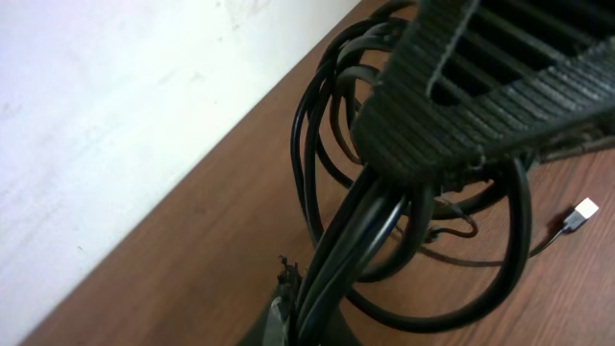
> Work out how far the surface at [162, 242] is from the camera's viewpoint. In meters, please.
It's about 0.404 m away.
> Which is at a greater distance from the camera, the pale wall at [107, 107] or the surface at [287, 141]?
The surface at [287, 141] lies farther out.
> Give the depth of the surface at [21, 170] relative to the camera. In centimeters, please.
Depth: 32.5 cm.
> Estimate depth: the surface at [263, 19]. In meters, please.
Looks like 0.464 m.
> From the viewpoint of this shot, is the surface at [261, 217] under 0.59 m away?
yes
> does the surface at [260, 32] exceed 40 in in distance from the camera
no
